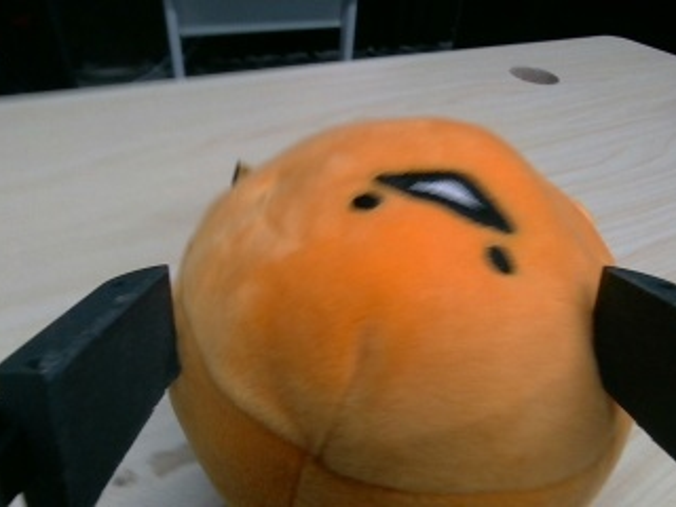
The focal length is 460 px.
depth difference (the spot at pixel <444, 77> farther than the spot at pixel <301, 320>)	36.1cm
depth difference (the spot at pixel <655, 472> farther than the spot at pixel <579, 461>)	8.2cm
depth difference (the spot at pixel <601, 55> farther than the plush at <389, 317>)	46.0cm
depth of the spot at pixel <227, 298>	8.5cm
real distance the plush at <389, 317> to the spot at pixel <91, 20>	222.1cm
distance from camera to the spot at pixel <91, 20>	182.3cm
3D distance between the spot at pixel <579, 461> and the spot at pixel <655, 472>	11.6cm
